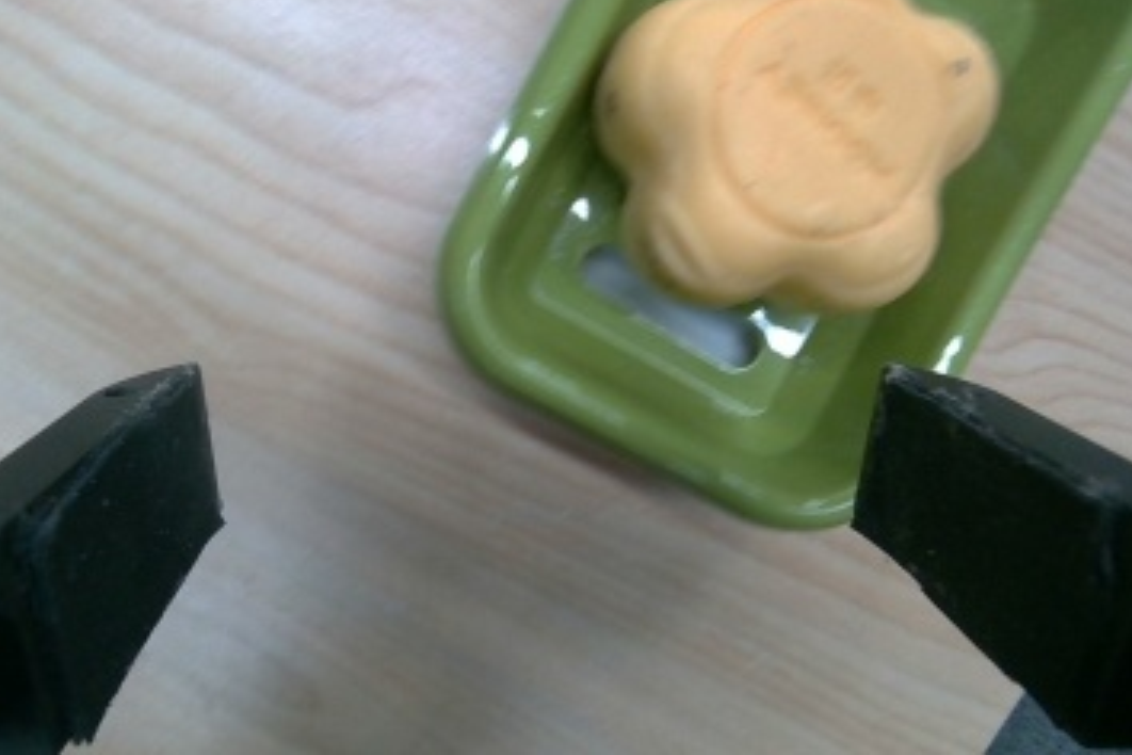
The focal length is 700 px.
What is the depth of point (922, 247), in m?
0.12
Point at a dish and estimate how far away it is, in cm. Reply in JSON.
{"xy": [573, 331], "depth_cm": 14.8}
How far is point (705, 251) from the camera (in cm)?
11.2
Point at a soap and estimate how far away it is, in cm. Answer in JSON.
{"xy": [797, 135], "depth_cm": 10.9}
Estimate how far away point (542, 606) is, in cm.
16.1
